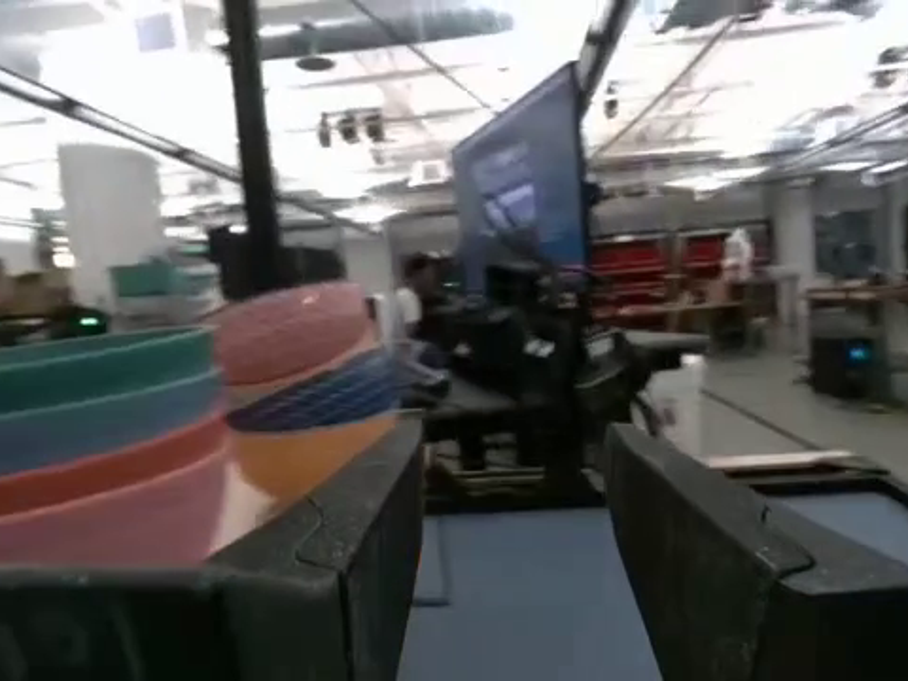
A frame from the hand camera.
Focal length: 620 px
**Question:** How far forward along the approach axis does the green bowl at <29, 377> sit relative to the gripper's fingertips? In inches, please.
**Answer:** 4.2

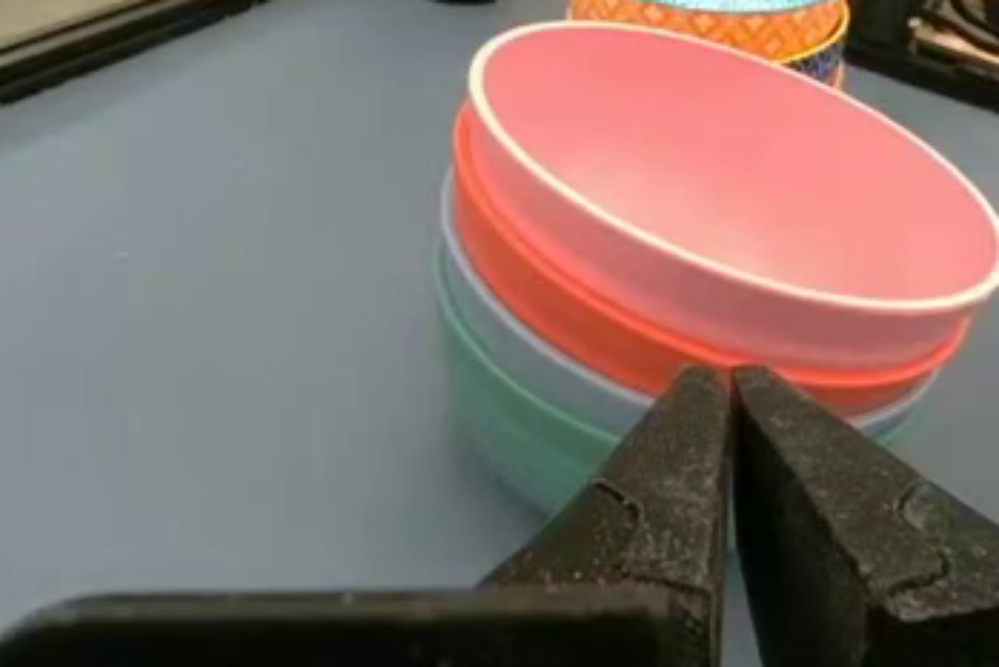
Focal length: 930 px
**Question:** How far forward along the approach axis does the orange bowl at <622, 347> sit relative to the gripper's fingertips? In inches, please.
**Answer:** 3.4

